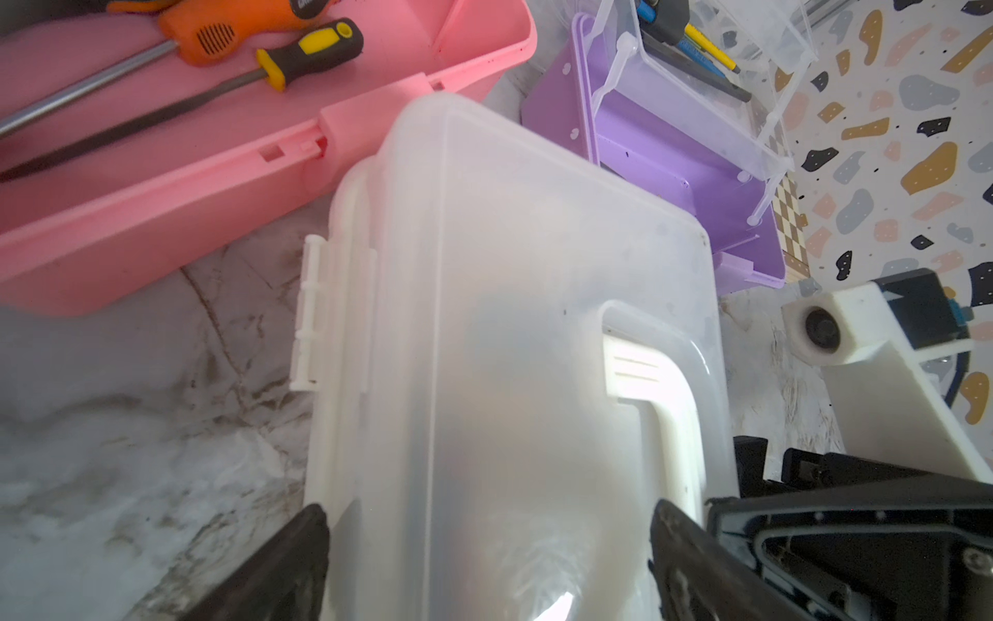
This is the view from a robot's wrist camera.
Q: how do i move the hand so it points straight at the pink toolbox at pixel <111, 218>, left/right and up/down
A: Left 10.1 cm, up 7.0 cm.
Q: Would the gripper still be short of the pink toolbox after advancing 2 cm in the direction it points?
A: Yes.
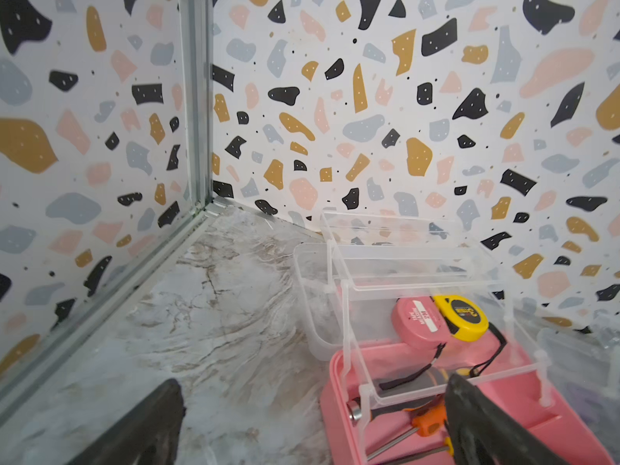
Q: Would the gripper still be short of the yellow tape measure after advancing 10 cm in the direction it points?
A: Yes.
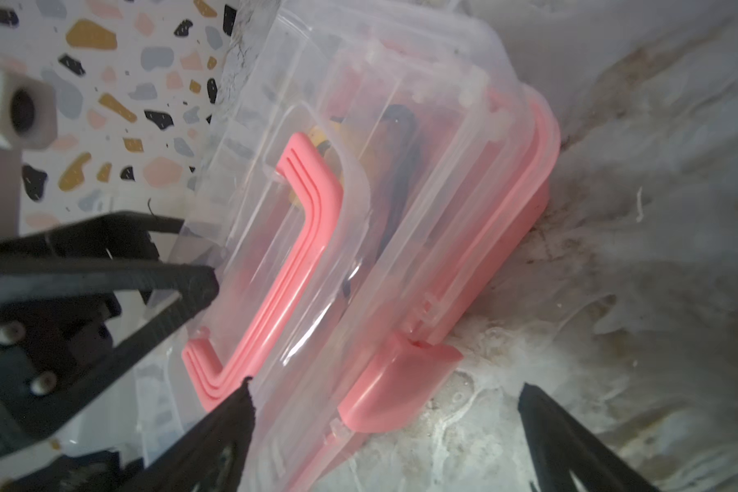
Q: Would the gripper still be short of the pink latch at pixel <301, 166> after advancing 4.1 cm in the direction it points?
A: Yes.
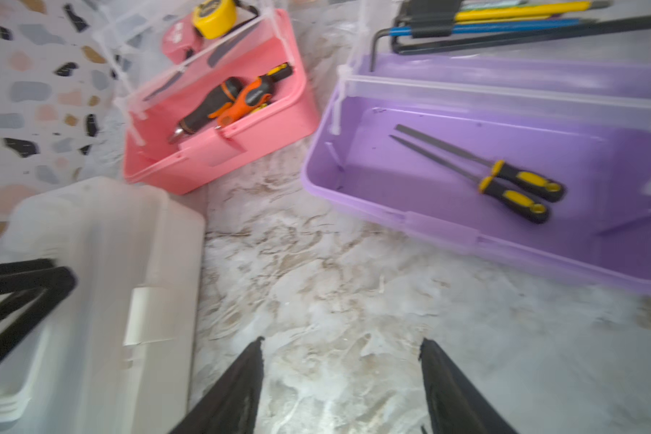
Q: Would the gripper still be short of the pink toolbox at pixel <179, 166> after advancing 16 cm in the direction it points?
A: Yes.
